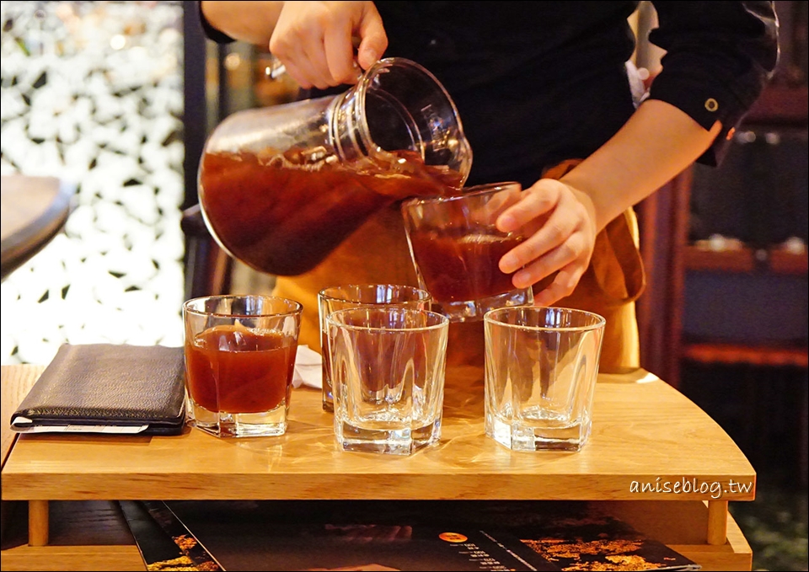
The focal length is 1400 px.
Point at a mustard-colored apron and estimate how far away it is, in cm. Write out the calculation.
Location: (465, 338)
Opposite edges: (278, 277), (637, 295)
Apparent size = √((637 − 278)² + (295 − 277)²) = 359 px
True size ≈ 31.4 cm
Depth = focal length × true size ÷ apparent size = 1400 × 31.4 ÷ 359 = 122.5 cm
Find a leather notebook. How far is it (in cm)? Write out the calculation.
Location: (107, 391)
Opposite edges: (21, 403), (183, 382)
Apparent size = √((183 − 21)² + (403 − 382)²) = 163 px
True size ≈ 11.4 cm
Depth = focal length × true size ÷ apparent size = 1400 × 11.4 ÷ 163 = 97.9 cm
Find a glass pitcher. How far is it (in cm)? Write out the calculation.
Location: (328, 164)
Opposite edges: (206, 220), (457, 111)
Apparent size = √((457 − 206)² + (220 − 111)²) = 274 px
True size ≈ 21.4 cm
Depth = focal length × true size ÷ apparent size = 1400 × 21.4 ÷ 274 = 109.3 cm
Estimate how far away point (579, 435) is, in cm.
94.0
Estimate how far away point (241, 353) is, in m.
0.94
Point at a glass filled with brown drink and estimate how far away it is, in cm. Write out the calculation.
Location: (464, 249)
Opposite edges: (452, 195), (479, 318)
Apparent size = √((479 − 452)² + (318 − 195)²) = 126 px
True size ≈ 9.3 cm
Depth = focal length × true size ÷ apparent size = 1400 × 9.3 ÷ 126 = 103.3 cm
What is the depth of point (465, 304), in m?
1.06
